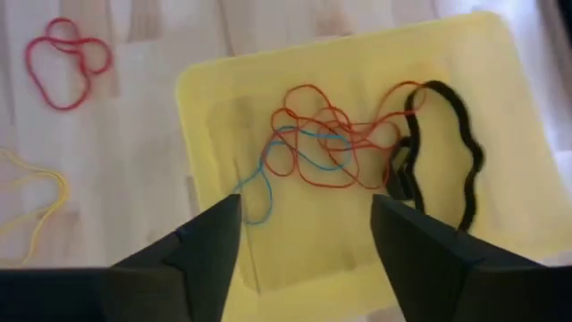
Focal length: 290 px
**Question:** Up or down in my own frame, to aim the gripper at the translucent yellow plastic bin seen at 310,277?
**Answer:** down

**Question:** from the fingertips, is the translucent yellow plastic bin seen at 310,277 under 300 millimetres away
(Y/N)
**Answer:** Y

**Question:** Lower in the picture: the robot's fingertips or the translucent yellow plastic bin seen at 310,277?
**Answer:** the translucent yellow plastic bin seen at 310,277

